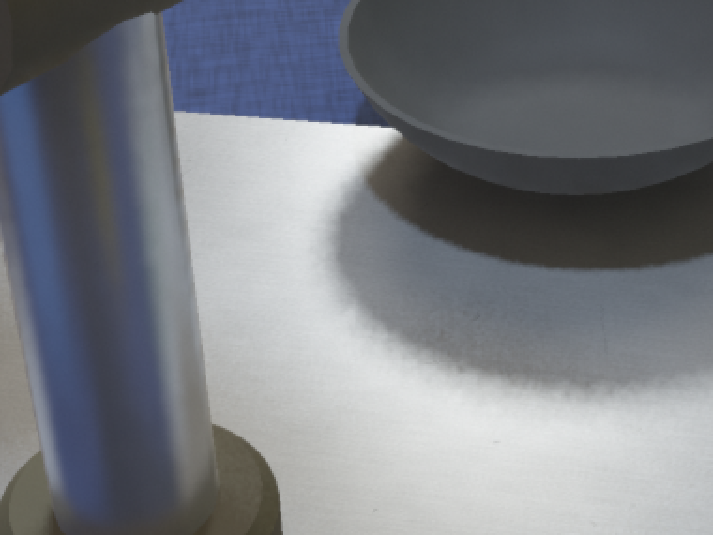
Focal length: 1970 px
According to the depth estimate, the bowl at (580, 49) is twenty-eight inches from the camera.
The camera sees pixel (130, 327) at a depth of seventeen inches.
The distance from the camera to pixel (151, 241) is seventeen inches.
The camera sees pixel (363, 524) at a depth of twenty-one inches.
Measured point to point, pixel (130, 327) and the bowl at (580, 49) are thirteen inches apart.
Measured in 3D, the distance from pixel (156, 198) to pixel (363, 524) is six inches.
